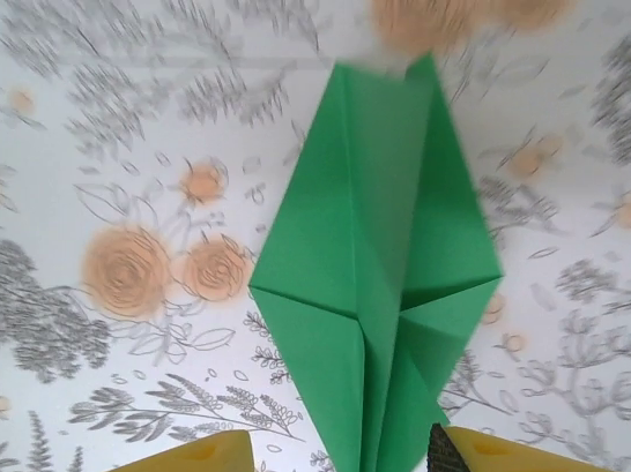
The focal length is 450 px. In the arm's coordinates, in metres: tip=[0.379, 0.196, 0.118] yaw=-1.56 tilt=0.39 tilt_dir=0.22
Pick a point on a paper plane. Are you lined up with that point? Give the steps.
Paper plane: pixel (376, 289)
Going straight down, the gripper lands at: (360, 348)
Offset right in the image ≈ 0.007 m
Offset up in the image ≈ 0.025 m
Image right, in the arm's axes = (cos(yaw), sin(yaw)) = (cos(-1.56), sin(-1.56)) = (0.011, -1.000)
Image up, in the arm's axes = (-sin(yaw), cos(yaw)) = (1.000, 0.011)
Move = offset right · image right + offset up · image up = 0.007 · (0.011, -1.000) + 0.025 · (1.000, 0.011) = (0.025, -0.007) m
Target = tip + move = (0.379, 0.196) + (0.025, -0.007) = (0.404, 0.189) m
Distance to move = √(0.025² + (-0.007)²) = 0.026 m
Lined up (within 0.02 m)? 0.026 ≥ 0.02, so no
